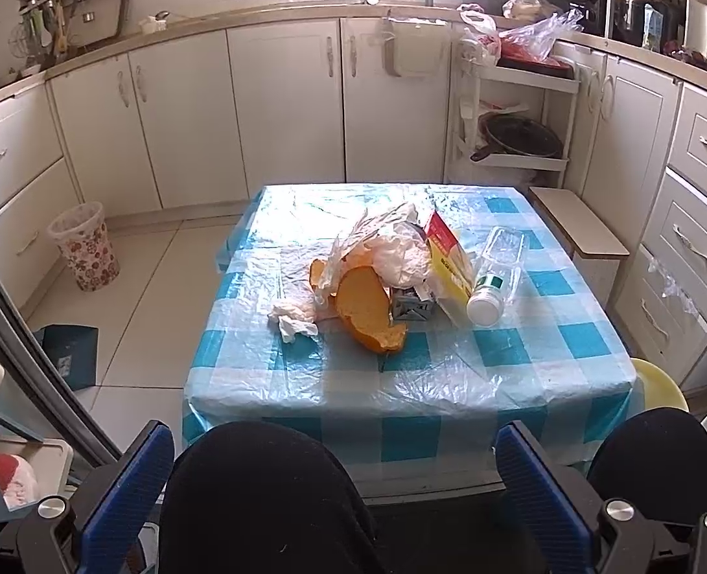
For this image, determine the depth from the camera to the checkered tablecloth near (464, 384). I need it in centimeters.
Approx. 37.5 cm
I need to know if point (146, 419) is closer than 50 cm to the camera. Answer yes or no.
No
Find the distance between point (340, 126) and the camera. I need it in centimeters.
Approx. 131.6 cm
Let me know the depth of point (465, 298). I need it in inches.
Approx. 17.4 in
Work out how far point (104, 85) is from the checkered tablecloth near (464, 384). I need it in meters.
Approx. 1.505 m
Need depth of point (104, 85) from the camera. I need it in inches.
Approx. 43.8 in
